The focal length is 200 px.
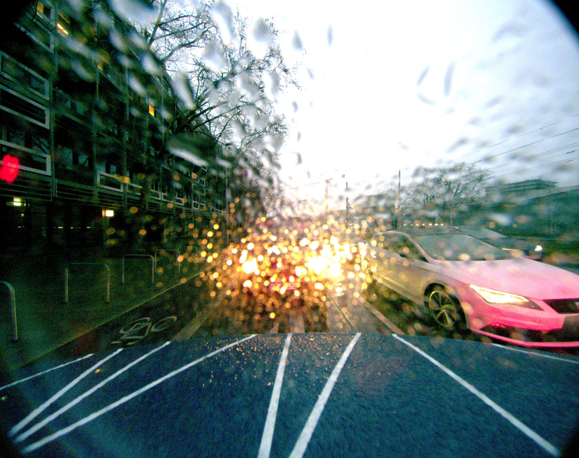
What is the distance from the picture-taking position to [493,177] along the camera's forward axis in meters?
54.7

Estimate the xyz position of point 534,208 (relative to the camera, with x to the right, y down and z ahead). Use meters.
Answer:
(40.89, -3.73, 34.02)

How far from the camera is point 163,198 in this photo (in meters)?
21.5

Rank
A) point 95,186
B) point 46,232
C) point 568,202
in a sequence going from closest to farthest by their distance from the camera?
point 95,186 < point 46,232 < point 568,202

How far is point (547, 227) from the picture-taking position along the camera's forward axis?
3231 cm

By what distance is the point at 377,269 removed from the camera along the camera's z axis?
4.86m

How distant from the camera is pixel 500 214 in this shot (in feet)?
130

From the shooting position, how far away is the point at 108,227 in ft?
53.6

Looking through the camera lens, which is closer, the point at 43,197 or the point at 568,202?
the point at 43,197

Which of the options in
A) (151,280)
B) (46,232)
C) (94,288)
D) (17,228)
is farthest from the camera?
(17,228)

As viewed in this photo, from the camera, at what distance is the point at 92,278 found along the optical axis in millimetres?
6922

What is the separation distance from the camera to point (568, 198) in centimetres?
2980

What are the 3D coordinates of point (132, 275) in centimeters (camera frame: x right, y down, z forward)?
(-596, 165, 766)

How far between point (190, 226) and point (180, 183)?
263 inches

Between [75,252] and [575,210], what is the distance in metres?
57.2

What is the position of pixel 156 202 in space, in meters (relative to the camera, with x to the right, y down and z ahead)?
(-13.35, -2.89, 20.17)

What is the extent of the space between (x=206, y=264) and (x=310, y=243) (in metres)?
6.85

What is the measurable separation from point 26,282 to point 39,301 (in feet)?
9.46

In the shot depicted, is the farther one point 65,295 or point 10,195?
point 10,195

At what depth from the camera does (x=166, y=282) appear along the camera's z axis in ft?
22.0

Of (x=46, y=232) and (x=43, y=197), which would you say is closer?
(x=43, y=197)

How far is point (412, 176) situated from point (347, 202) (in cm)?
4450

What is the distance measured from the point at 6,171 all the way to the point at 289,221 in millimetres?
13628
